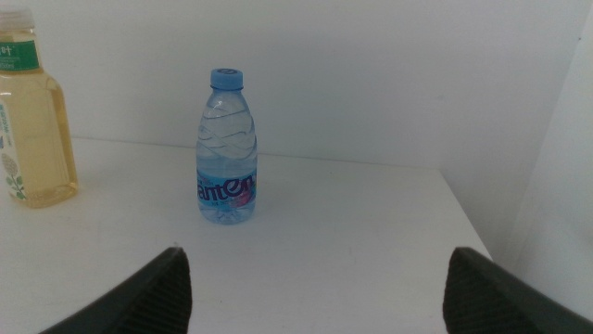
<question>What's the camera depth reading for the yellowish bottle? Report lengths in millimetres. Digits only.</question>
<answer>452</answer>
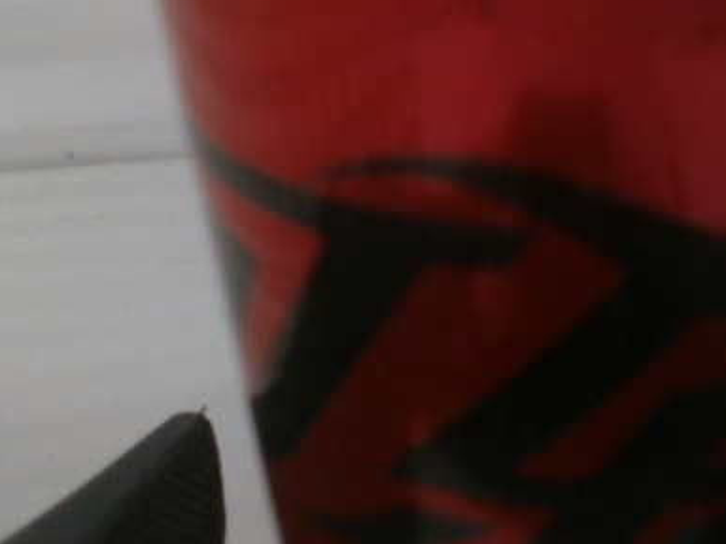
<question>What's the camera depth reading for the red can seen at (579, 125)? Report lengths in millimetres. Digits only.</question>
<answer>260</answer>
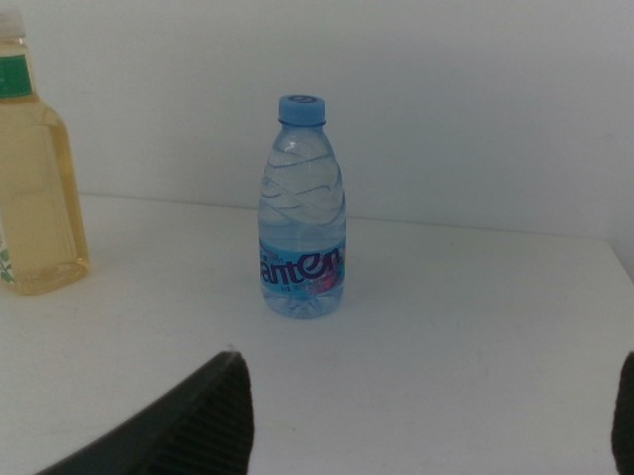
<question>What's the camera depth reading for the yellowish bottle? Report lengths in millimetres. Digits only.</question>
<answer>449</answer>
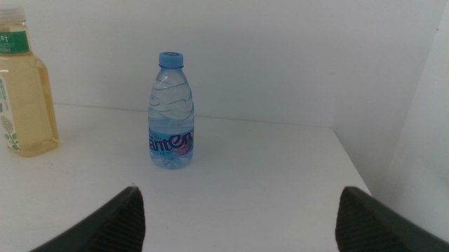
<question>What's the camera depth reading for the yellowish bottle? Report lengths in millimetres. Digits only.</question>
<answer>448</answer>
